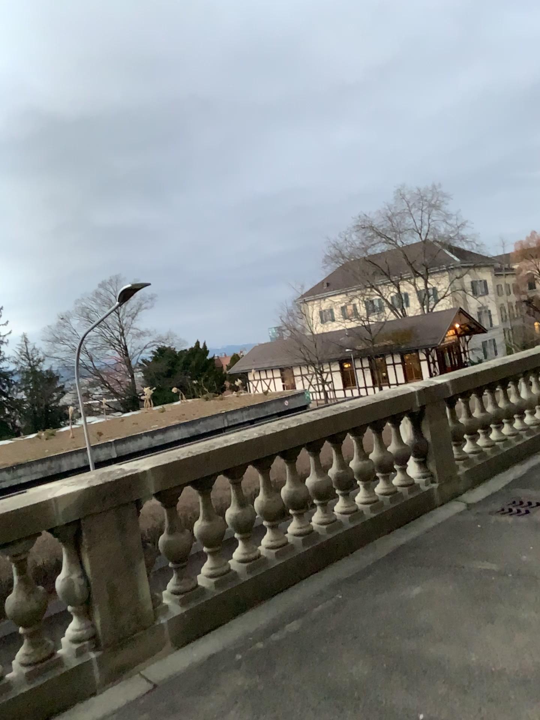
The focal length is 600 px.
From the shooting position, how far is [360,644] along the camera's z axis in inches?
121

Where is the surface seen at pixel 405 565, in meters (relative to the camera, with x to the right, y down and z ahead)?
(0.92, 1.44, 4.03)

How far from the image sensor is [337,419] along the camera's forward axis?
4.63 metres

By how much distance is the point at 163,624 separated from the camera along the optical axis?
3.42 meters

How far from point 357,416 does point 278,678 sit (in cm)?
227

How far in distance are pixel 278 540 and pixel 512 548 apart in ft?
5.10

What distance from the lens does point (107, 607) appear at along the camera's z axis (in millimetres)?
3229

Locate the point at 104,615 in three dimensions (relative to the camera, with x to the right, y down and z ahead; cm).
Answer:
(-89, 142, 321)

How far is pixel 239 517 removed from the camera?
402cm

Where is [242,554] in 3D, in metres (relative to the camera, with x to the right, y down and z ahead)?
(-0.18, 1.35, 3.99)

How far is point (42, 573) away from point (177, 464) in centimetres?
96

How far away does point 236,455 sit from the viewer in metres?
3.94

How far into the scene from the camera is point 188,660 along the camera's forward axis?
3.25 metres

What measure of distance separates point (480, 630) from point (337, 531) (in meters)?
1.58

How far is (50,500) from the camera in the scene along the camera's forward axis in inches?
122

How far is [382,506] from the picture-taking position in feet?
15.9
